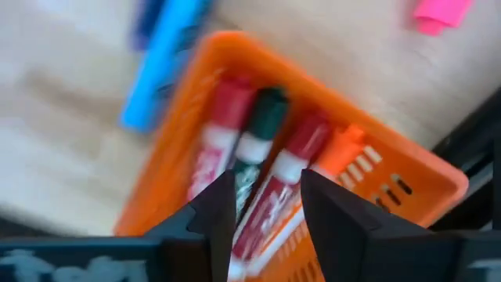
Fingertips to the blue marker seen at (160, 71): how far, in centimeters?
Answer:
7.5 centimeters
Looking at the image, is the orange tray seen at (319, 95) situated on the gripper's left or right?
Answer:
right
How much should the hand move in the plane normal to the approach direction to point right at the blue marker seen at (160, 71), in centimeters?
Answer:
5.3 centimeters left, 4.3 centimeters up
